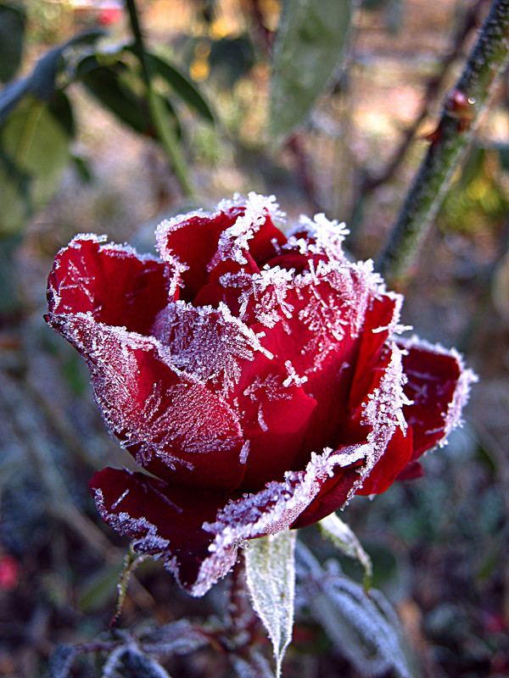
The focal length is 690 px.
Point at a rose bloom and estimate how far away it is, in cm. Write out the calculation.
Position in the image: (246, 380)
Endpoints: (49, 315), (443, 441)
Size in pixels = √((443 − 49)² + (441 − 315)²) = 414 px
Actual size ≈ 6.7 cm
Depth = focal length × actual size / size in pixels = 690 × 6.7 / 414 = 11.2 cm
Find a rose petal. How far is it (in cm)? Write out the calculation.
Position in the image: (204, 517)
Endpoints: (113, 527), (360, 456)
Size in pixels = √((360 − 113)² + (527 − 456)²) = 257 px
Actual size ≈ 3.9 cm
Depth = focal length × actual size / size in pixels = 690 × 3.9 / 257 = 10.5 cm
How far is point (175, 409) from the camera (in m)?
0.109
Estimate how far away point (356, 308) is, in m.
0.116
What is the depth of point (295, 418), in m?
0.111
